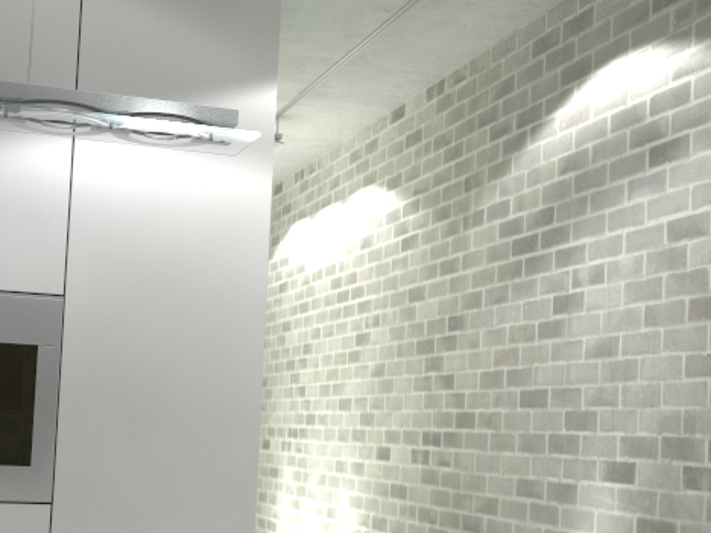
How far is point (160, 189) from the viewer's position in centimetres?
472

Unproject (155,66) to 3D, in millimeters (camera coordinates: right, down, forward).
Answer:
(-695, -695, 4763)

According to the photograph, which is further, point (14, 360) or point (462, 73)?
point (462, 73)

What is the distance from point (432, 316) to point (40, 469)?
2.33m

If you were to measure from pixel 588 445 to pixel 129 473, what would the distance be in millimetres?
1601

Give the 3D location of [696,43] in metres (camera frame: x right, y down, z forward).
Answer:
(1.08, -0.70, 4.28)

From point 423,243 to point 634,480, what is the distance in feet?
7.66

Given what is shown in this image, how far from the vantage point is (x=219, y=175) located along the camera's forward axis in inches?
189

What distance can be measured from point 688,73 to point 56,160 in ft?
6.93

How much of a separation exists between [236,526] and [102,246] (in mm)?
1072

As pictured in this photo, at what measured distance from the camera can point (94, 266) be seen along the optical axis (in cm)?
462

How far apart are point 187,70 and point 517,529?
2144 mm

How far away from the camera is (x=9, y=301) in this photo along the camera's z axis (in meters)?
4.52

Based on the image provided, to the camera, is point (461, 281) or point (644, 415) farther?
point (461, 281)

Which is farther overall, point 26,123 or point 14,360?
point 14,360

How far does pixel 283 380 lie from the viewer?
28.8 feet

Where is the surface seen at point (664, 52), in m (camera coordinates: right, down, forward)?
(1.02, -0.70, 4.46)

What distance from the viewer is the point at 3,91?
335 centimetres

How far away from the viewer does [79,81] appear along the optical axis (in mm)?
4677

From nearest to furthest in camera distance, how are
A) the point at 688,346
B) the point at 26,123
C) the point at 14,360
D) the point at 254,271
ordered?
1. the point at 26,123
2. the point at 688,346
3. the point at 14,360
4. the point at 254,271

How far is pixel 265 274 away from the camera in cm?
480

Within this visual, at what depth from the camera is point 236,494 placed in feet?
15.4

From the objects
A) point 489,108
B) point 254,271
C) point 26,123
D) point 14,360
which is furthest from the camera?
point 489,108
